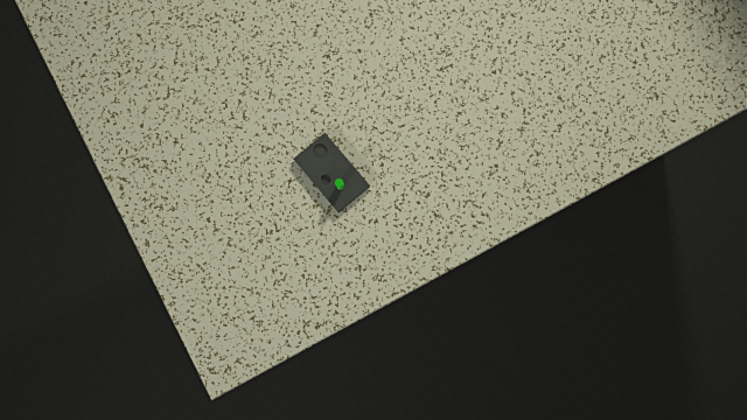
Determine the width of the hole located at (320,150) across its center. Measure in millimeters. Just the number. 19
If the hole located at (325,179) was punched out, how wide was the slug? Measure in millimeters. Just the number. 13
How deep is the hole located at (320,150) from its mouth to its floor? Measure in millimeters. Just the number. 3
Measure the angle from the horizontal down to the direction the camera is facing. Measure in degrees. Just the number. 85
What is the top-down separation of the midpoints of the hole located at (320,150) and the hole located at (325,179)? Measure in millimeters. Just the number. 39
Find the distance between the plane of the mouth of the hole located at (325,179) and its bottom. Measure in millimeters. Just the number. 5
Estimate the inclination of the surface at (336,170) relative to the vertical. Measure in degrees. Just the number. 89
